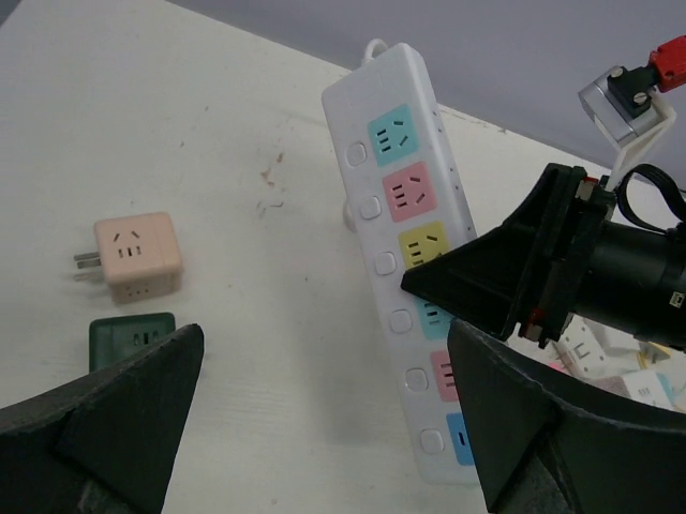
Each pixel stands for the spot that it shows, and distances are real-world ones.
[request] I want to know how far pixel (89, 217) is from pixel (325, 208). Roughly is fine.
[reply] 234 mm
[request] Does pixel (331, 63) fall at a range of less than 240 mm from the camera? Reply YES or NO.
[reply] NO
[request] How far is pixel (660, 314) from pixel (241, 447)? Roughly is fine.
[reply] 306 mm
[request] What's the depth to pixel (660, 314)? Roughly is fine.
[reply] 200 mm
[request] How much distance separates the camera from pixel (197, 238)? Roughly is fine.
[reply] 408 mm
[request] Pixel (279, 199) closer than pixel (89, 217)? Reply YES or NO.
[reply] NO
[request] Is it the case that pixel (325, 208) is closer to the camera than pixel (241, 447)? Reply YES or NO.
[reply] NO
